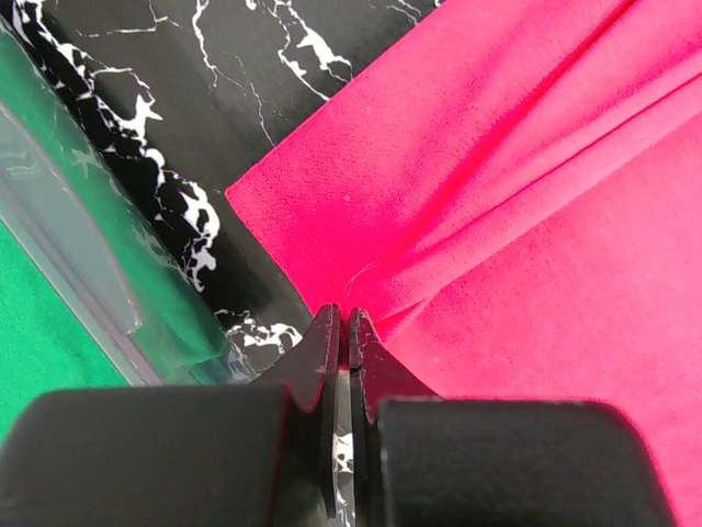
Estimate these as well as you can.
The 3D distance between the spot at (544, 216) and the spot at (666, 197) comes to 1.9 in.
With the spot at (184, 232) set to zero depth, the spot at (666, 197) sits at -1.4 in.
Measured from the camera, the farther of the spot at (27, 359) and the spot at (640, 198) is the spot at (27, 359).
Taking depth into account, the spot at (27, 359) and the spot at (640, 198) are 11.4 in apart.
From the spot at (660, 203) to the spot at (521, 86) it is 3.0 in.
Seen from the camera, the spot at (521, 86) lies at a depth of 6.3 in.
